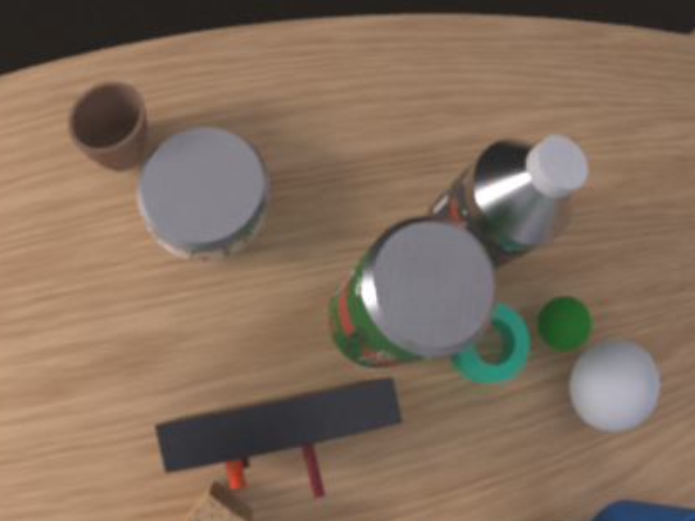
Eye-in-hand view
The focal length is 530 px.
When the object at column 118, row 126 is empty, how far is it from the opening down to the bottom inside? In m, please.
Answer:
0.047 metres
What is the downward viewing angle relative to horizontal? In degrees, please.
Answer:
73°
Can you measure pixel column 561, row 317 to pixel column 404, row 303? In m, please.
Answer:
0.162 metres
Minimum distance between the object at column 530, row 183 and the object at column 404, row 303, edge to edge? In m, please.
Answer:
0.026 metres
